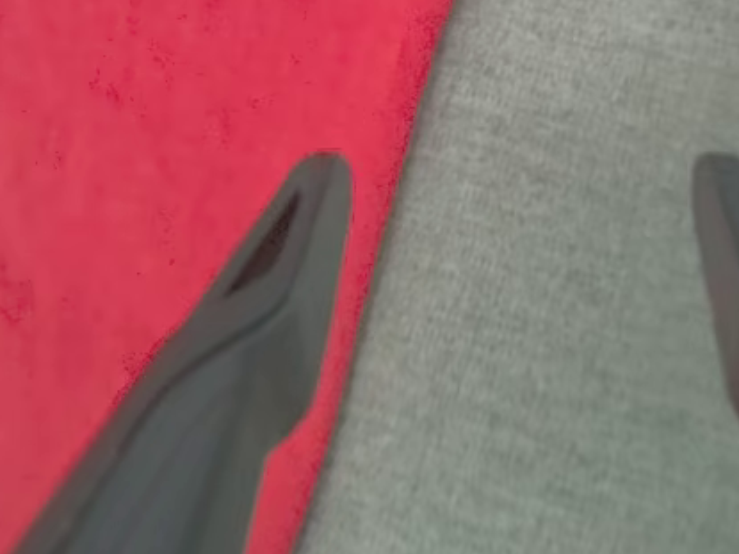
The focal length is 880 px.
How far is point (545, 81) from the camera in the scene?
15.7 centimetres

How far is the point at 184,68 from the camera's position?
0.565 feet

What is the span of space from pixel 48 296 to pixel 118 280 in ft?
0.047

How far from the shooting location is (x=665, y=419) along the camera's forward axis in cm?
15.7

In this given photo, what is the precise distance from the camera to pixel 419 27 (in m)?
0.161

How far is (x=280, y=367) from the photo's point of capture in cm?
8.5

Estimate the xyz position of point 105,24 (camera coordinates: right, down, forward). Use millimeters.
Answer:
(-52, -50, 175)

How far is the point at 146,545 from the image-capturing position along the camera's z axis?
69mm

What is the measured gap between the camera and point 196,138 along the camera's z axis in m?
0.172

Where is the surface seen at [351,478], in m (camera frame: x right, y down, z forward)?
(-0.003, 0.036, 0.171)

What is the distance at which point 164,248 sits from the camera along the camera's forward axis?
175 millimetres

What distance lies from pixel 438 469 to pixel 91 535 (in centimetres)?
10.5

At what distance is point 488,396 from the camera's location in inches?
6.44

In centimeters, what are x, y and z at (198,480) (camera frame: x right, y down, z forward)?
(-1.3, 1.5, 7.3)
